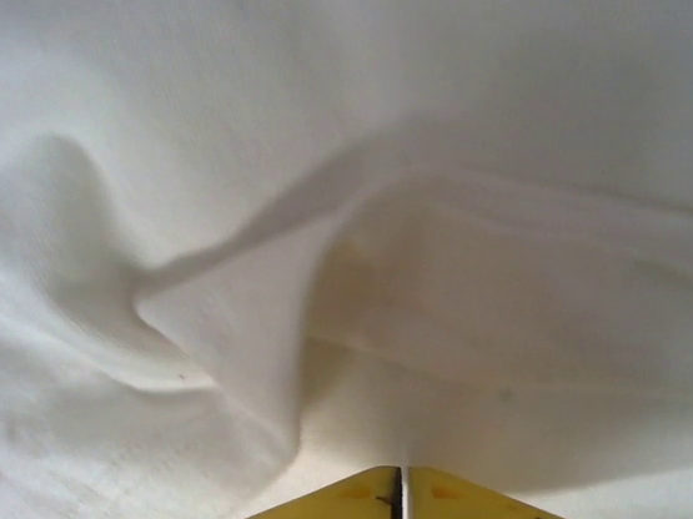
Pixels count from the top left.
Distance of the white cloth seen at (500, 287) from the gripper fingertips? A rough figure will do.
Distance is 4 cm.
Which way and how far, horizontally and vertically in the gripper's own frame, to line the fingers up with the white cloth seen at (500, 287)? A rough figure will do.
Move 2 cm right and 4 cm up.
